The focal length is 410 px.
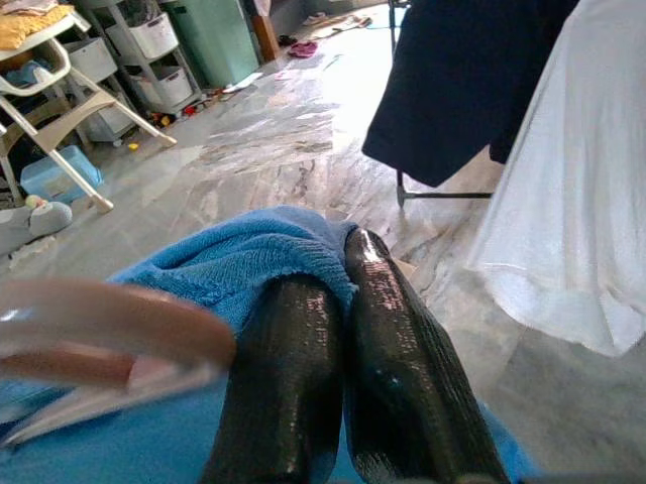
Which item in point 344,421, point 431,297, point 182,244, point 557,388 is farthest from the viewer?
point 431,297

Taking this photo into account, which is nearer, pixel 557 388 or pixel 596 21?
pixel 596 21

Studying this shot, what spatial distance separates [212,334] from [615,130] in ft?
2.013

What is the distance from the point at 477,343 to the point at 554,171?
1.549 ft

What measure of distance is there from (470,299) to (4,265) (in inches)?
72.53

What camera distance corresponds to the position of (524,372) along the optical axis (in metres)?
0.851

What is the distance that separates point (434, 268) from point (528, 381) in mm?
358

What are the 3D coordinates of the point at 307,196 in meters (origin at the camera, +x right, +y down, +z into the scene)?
(-0.057, -0.152, 1.474)

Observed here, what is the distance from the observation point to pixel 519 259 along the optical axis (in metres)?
0.698

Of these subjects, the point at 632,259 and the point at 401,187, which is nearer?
the point at 632,259

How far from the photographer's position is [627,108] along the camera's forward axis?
49.4 cm

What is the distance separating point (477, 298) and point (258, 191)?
3.004 feet

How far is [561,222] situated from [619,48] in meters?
0.249

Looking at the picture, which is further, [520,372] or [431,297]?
[431,297]

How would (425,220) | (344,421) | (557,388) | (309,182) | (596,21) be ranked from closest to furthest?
1. (344,421)
2. (596,21)
3. (557,388)
4. (425,220)
5. (309,182)

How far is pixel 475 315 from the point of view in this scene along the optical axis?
0.969 meters

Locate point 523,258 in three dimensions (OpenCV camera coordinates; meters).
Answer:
(0.341, 0.035, 0.691)

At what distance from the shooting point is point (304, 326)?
0.198 feet

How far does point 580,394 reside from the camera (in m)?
0.800

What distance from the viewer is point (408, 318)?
6.2 cm

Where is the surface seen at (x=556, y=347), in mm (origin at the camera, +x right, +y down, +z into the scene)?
(501, 234, 869)

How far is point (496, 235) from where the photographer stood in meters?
0.692

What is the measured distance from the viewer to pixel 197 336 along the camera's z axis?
0.212 ft
